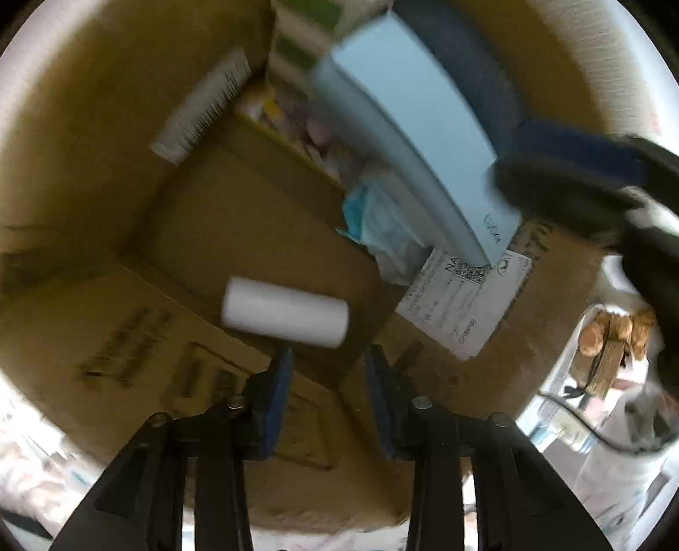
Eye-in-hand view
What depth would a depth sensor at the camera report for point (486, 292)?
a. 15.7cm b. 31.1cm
a
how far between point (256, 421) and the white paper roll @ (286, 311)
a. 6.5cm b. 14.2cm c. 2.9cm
b
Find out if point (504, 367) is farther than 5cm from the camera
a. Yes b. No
a
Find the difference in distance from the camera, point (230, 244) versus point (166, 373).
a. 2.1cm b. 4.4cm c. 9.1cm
c
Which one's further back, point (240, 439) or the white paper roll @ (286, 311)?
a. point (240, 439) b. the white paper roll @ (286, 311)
b
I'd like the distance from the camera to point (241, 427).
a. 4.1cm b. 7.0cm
b
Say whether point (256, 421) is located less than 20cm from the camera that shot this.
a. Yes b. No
a
